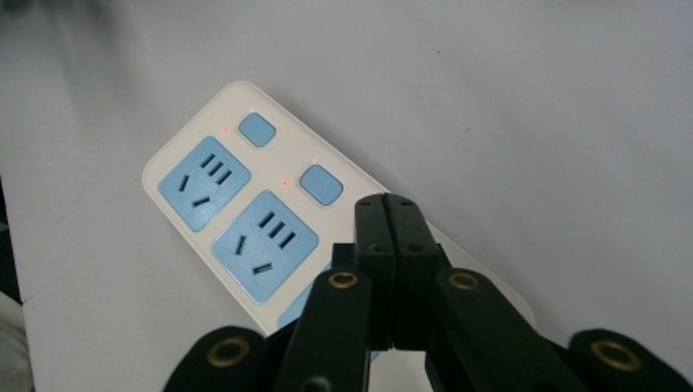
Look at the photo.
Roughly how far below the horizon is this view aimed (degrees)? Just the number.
67
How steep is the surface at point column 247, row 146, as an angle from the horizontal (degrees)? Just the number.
1
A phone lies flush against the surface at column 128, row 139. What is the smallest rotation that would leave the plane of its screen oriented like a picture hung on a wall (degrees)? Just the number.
90
